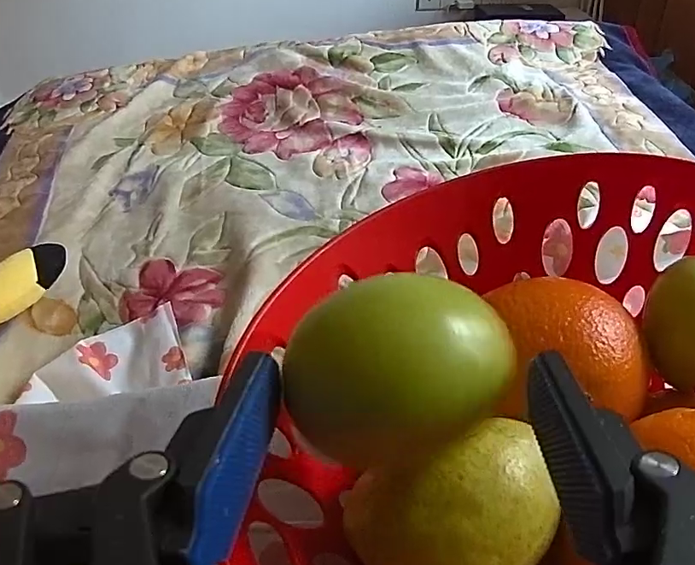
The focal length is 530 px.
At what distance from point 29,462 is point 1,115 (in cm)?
101.1

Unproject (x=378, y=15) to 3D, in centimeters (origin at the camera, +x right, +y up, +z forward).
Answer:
(9.8, 97.5, 175.1)

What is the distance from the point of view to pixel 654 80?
38.36 inches

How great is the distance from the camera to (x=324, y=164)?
2.613ft

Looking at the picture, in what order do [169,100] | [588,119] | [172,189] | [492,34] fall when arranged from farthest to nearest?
[492,34]
[169,100]
[588,119]
[172,189]

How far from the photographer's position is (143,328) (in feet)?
1.915

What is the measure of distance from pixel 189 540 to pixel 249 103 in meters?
0.935

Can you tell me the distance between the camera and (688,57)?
132.6cm

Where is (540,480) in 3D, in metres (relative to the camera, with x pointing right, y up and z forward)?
(0.052, -0.056, 0.131)

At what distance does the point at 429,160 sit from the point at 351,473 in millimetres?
683

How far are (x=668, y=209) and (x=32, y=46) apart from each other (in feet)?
6.848

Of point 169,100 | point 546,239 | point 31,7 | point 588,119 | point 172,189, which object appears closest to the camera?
point 546,239

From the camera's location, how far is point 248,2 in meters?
1.638

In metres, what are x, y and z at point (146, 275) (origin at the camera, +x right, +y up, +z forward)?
(-0.265, 0.004, 0.654)

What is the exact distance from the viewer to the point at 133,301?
0.623m

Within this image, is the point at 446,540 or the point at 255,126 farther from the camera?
the point at 255,126

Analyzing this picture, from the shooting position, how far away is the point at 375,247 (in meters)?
0.199

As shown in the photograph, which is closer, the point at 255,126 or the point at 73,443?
the point at 73,443

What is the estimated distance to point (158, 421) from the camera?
236 millimetres

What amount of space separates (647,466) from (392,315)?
5.8 centimetres

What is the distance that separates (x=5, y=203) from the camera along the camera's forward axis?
0.709 metres

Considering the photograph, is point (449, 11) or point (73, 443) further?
point (449, 11)

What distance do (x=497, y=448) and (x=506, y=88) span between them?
0.946m
